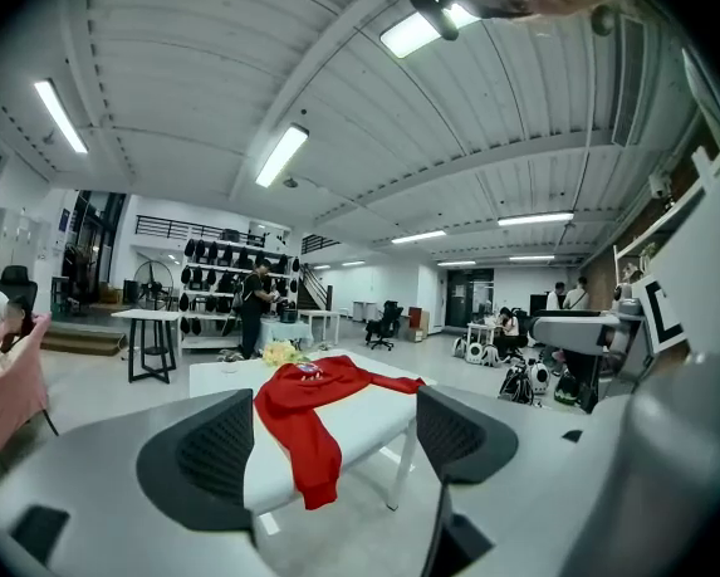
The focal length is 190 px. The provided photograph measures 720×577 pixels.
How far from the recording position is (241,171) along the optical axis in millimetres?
2058

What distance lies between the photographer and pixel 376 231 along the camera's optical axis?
4.802 m

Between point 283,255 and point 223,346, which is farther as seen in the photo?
point 283,255

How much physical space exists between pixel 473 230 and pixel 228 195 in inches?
196.00

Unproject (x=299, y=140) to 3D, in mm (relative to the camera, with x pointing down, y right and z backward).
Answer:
(-1377, -528, -1445)

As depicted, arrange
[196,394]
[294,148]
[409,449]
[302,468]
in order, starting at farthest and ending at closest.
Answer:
[294,148] → [409,449] → [196,394] → [302,468]

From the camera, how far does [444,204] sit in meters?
3.133

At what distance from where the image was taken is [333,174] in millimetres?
2545

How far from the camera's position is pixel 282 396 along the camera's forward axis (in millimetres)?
441

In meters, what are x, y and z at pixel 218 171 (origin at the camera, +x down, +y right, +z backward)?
(-1.804, -2.098, -2.161)

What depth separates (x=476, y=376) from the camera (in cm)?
274.8

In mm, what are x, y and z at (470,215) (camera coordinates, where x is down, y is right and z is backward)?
(-1435, 2182, -3375)

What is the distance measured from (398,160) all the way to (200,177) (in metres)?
3.054

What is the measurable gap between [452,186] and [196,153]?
12.013 ft

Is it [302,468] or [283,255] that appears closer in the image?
[302,468]

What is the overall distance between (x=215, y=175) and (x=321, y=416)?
3.521m

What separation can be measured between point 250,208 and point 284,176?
1.251 meters

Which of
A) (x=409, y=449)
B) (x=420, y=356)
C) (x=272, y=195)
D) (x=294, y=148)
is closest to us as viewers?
(x=409, y=449)

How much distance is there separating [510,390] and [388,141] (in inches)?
122.44

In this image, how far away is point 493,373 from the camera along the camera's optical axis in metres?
2.831

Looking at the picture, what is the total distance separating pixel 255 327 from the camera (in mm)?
2374

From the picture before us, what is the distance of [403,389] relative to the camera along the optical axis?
60.8 cm

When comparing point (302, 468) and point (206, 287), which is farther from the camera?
point (206, 287)
